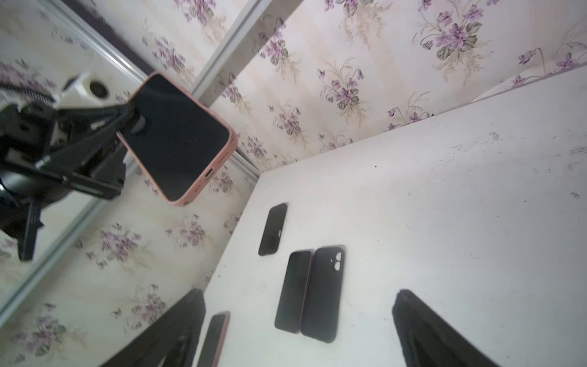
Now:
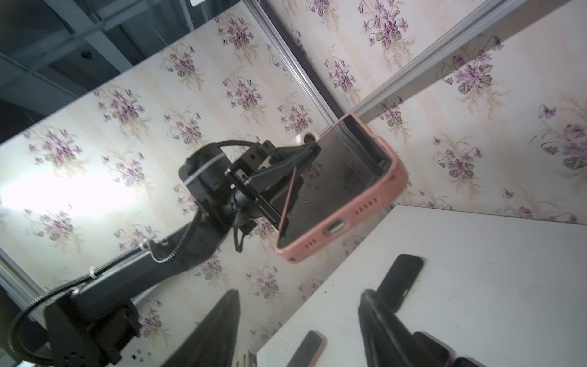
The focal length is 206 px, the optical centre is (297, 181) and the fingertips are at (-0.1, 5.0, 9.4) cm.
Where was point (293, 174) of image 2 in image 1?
[121, 139]
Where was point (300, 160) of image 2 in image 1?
[121, 124]
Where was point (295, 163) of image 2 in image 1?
[115, 128]
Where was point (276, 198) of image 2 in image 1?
[98, 171]
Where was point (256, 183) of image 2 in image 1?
[63, 161]
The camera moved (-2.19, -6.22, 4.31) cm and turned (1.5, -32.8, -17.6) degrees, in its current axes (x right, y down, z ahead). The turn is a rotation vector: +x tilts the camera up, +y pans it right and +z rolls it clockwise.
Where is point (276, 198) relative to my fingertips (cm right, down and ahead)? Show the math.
Match in image 1: (98, 171)
Lens distortion: small
With the camera's turn undone = (98, 171) rotated by (-1.5, 32.8, 17.6) degrees = (263, 150)
Disparity in y = 150 - 198 = -48 px
Pixels from centre = 150 - 181 = -31 px
Depth = (focal length * move down - pixels from centre * move ahead) / disparity = (206 * (-6.22) - (-31) * 4.31) / (-48) = (-1281.32 - (-133.61)) / (-48) = -1147.71 / (-48) = 23.9 cm
Right of the camera ≈ -2.5 cm
Down from the camera ≈ 1.8 cm
Offset = (right, down, depth) - fingertips = (-2.5, 1.8, 23.9) - (-0.1, 5.0, 9.4) = (-2.4, -3.2, 14.5) cm
Would closing now pinch that exact spot? no
